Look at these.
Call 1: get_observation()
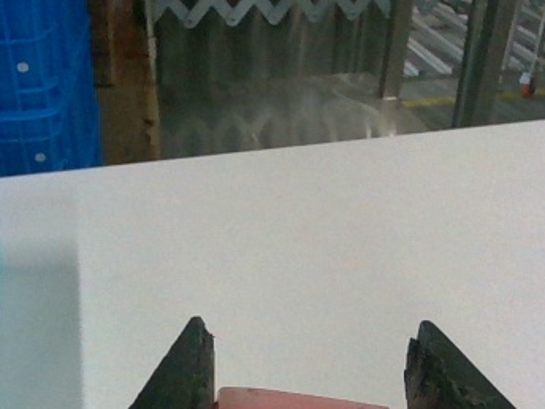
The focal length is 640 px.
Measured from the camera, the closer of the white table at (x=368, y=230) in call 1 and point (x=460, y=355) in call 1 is point (x=460, y=355) in call 1.
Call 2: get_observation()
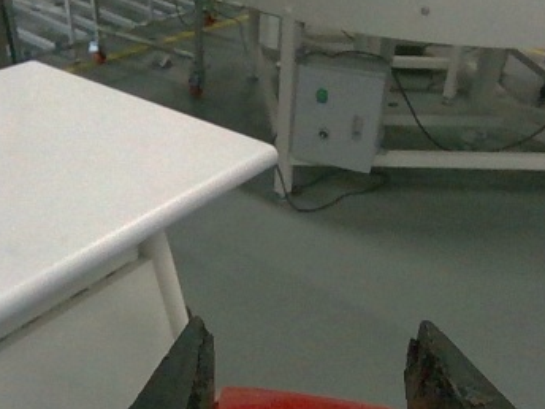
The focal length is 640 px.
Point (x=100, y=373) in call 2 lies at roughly 0.781 m from the camera.
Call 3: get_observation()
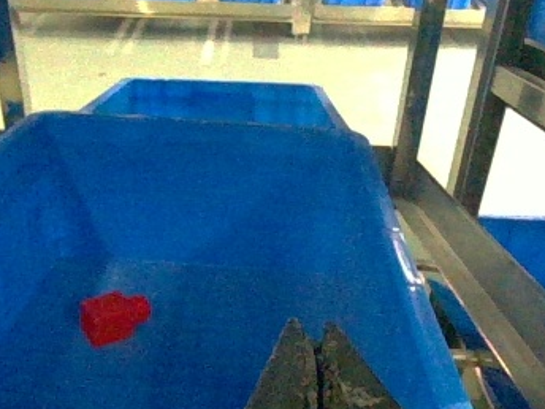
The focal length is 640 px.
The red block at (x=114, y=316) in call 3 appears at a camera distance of 0.557 m.
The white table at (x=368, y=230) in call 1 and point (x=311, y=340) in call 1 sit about 0.168 m from each other.
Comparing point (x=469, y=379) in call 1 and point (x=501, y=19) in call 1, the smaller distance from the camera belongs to point (x=469, y=379) in call 1.
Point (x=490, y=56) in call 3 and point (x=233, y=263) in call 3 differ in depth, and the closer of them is point (x=233, y=263) in call 3.
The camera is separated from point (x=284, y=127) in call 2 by 1.982 m.
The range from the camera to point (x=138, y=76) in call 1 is 1.179 m.
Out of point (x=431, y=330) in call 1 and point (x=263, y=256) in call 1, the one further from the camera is point (x=263, y=256) in call 1.
